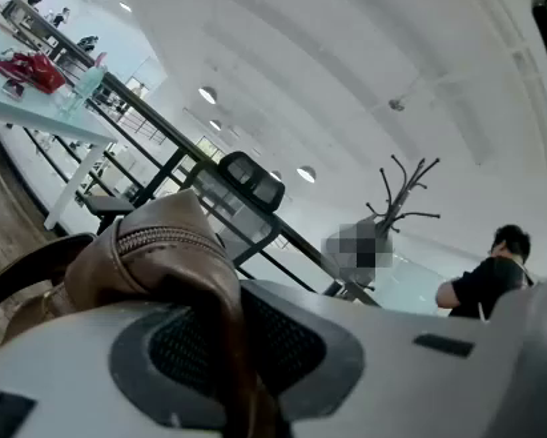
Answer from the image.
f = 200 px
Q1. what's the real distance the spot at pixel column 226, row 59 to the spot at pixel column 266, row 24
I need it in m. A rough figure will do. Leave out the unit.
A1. 1.5

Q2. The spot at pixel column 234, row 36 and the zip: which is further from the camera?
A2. spot at pixel column 234, row 36

